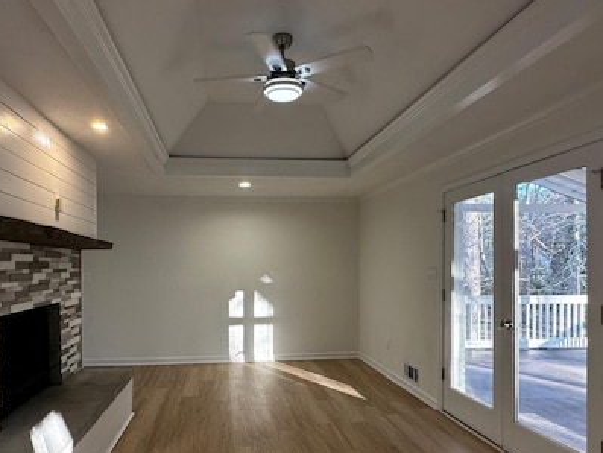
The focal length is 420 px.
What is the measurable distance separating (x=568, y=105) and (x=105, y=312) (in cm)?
517

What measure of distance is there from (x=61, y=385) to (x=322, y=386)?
8.78 ft

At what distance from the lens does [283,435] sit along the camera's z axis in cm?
322

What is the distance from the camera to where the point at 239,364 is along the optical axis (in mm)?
5483

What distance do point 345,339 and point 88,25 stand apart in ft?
16.7

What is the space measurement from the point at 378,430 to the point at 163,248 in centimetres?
353

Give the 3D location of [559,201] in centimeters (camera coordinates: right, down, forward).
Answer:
(158, -13, 286)

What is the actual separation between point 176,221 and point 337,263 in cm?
232

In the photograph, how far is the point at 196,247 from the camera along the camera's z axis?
561 cm

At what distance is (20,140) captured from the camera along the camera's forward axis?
232cm

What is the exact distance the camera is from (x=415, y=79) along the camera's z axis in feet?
10.2

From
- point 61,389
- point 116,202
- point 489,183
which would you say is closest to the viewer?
point 61,389

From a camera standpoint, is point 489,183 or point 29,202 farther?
point 489,183

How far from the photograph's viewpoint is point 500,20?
2.35 m

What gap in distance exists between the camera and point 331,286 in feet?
19.7

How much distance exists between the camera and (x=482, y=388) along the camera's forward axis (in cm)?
346

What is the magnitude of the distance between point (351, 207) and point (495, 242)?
2952 millimetres

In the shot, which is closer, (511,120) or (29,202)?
(29,202)

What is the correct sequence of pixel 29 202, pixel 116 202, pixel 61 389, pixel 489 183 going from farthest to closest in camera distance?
pixel 116 202 → pixel 489 183 → pixel 61 389 → pixel 29 202

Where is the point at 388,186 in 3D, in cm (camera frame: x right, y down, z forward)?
(98, -44, 519)

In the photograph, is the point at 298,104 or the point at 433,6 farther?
the point at 298,104

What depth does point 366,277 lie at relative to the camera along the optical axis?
5.85 metres

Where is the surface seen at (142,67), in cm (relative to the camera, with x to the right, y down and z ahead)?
(-103, -100, 269)
